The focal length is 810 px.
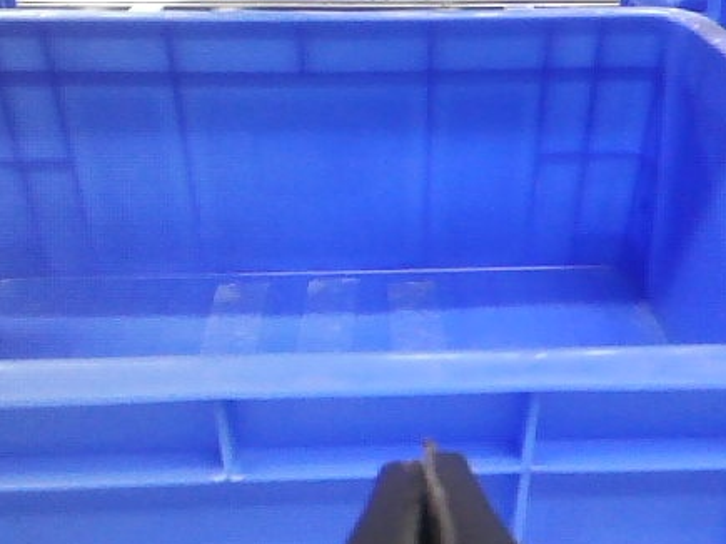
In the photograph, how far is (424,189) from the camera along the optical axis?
0.451 meters

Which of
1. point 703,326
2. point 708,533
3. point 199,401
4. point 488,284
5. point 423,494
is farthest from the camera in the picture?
point 488,284

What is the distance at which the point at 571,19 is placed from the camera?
0.406m

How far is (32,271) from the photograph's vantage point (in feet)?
1.574

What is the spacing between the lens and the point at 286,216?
0.460 meters

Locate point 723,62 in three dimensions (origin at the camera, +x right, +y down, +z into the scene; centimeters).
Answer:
(15.8, -9.2, 35.4)

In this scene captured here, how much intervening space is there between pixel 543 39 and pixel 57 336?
0.957ft

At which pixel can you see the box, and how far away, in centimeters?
(299, 316), 44.4 centimeters

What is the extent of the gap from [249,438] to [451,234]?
30.1 centimetres

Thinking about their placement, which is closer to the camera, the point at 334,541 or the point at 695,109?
the point at 334,541

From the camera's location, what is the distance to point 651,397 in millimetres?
171

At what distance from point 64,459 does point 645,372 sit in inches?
4.93

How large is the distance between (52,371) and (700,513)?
149mm

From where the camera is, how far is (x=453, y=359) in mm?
171

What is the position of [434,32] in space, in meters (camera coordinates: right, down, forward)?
(0.036, -0.119, 0.410)

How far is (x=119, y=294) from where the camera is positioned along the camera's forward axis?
46.7cm

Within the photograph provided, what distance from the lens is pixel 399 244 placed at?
468 millimetres

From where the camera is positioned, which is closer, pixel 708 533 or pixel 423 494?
pixel 423 494
